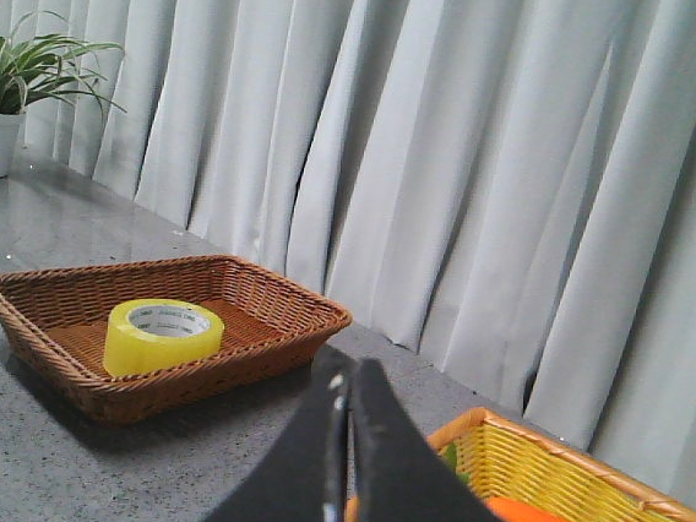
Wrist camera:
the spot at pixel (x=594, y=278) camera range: 649 mm
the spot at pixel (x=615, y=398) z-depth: 675 mm
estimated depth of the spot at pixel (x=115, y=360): 564 mm
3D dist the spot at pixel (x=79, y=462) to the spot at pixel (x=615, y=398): 543 mm
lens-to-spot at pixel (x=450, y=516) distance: 66 mm
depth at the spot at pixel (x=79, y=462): 475 mm
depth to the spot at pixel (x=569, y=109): 654 mm
